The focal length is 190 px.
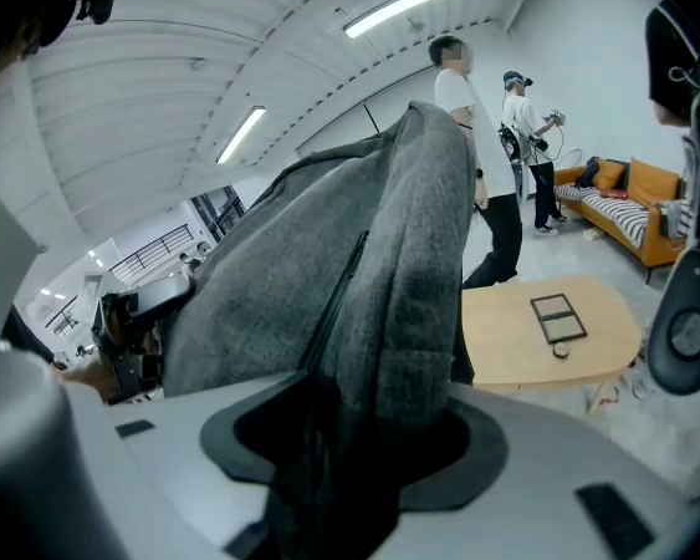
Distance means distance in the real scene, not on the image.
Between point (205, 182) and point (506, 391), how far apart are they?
4.447 metres

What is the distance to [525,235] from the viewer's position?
1.481 metres

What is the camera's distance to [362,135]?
9.104 feet

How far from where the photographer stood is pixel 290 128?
2910mm

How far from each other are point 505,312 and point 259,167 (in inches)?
193.59

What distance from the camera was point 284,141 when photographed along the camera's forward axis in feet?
10.360

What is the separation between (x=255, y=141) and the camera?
106.18 inches

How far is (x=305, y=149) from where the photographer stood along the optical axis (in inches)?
129.88

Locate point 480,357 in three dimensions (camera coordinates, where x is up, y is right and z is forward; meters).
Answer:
(-0.249, 0.417, 0.499)

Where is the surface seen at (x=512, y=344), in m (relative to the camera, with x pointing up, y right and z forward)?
(-0.205, 0.520, 0.466)

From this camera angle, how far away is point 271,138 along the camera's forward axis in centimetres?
292.7

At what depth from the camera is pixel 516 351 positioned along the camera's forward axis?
17.30 inches

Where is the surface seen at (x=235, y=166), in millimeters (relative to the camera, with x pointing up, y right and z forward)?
(2215, -2238, 3041)

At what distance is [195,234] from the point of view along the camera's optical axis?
6683 millimetres
